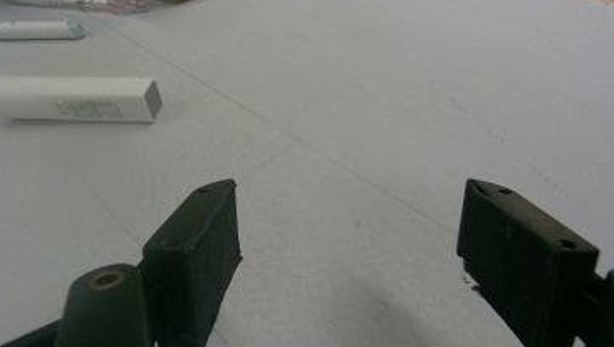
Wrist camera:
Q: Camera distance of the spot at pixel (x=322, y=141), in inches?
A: approx. 7.7 in
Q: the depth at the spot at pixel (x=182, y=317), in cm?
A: approx. 6.9 cm
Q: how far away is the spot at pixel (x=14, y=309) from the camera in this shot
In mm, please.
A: approx. 137 mm
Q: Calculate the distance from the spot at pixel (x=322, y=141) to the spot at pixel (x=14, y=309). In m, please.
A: approx. 0.148 m
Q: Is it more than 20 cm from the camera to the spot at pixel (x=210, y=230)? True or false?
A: false
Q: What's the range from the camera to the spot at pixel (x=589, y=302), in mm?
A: approx. 64 mm
